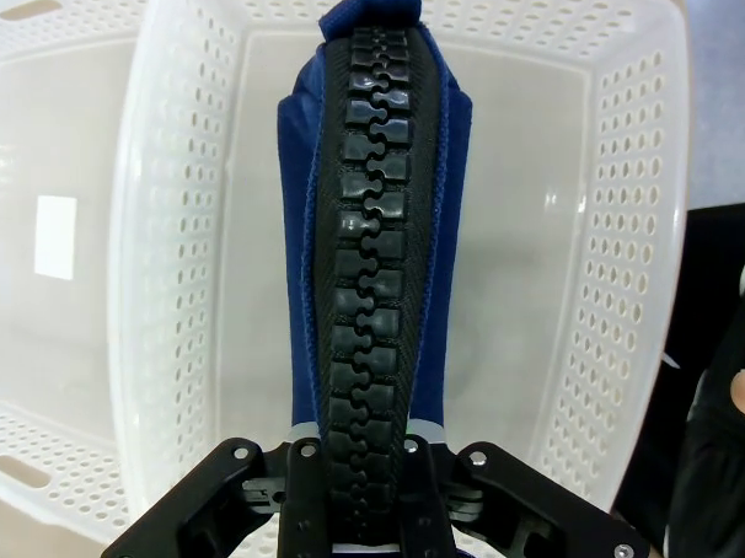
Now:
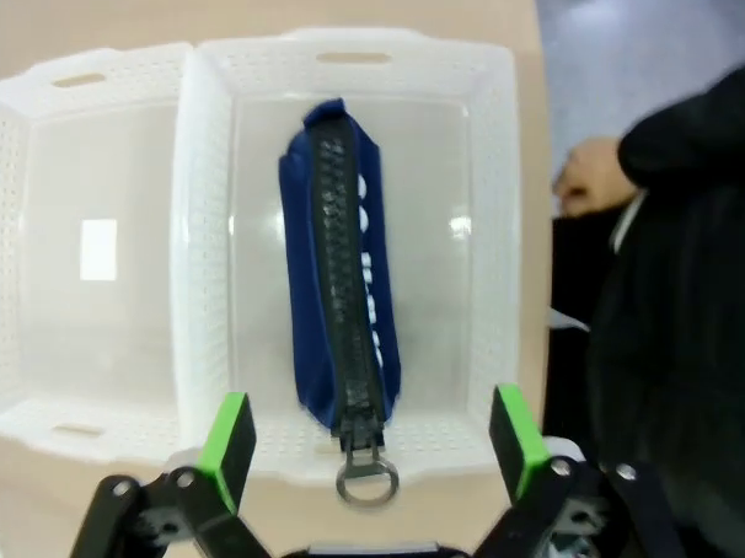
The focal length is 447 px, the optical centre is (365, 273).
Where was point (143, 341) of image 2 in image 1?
[105, 363]
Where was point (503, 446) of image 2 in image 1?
on the gripper
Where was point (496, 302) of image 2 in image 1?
[605, 399]
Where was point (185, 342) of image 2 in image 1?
[129, 411]
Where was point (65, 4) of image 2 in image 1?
out of view
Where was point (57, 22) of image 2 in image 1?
out of view
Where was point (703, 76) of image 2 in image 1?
out of view
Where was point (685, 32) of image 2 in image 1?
out of view
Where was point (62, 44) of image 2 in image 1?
out of view
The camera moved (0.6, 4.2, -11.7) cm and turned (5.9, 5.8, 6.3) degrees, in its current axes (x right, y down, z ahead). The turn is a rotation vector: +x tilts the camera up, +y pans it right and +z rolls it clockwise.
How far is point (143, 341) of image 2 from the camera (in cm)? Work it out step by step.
Same point in image 1: (105, 363)
Lens distortion: too large to triangulate
Depth by eye ≈ 33.2 cm
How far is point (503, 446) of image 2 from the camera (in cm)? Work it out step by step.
Same point in image 1: it moves with the camera, so can't triangulate
Depth by eye ≈ 12.1 cm
